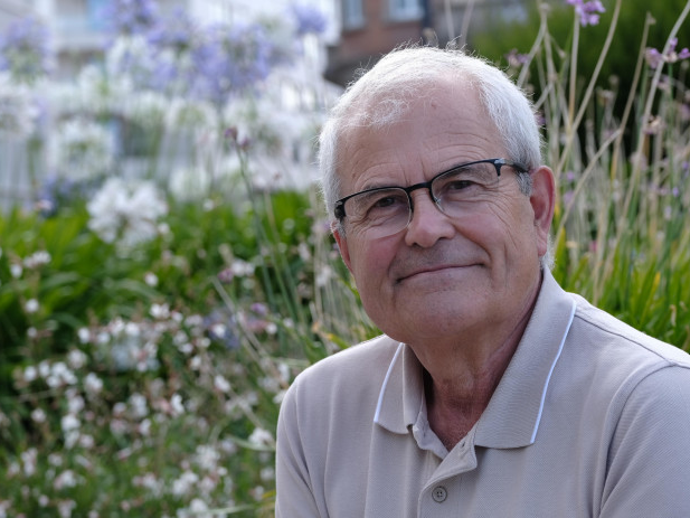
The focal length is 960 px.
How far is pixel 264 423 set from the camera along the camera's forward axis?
11.3ft

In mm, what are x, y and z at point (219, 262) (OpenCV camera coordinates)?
(-798, 21, 6137)

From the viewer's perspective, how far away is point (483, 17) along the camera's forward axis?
10.7 metres

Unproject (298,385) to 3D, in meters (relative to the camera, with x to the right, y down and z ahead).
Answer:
(-0.10, 0.28, 2.14)

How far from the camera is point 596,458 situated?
1.56 metres

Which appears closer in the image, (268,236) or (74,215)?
(268,236)

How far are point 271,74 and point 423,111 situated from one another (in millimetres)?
5170

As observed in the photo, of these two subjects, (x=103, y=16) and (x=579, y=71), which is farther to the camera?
(x=103, y=16)

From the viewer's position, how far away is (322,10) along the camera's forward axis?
23.6 feet

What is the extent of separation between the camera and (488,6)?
1127 centimetres

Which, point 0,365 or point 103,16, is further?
point 103,16

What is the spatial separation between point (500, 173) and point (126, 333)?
113 inches

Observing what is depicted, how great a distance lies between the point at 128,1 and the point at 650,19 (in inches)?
228

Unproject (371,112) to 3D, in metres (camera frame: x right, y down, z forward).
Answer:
(0.05, -0.27, 1.77)

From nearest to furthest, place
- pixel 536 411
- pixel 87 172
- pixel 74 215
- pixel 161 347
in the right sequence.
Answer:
pixel 536 411
pixel 161 347
pixel 74 215
pixel 87 172

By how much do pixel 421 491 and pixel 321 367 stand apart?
47 cm

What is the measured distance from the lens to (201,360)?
3902 mm

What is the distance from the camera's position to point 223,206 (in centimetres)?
676

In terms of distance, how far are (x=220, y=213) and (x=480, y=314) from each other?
17.3ft

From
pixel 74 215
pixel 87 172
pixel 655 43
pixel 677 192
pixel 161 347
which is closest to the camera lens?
pixel 677 192

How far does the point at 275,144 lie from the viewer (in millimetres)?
6419

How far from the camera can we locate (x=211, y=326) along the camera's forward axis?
3941mm

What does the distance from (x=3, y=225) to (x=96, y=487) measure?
10.3ft
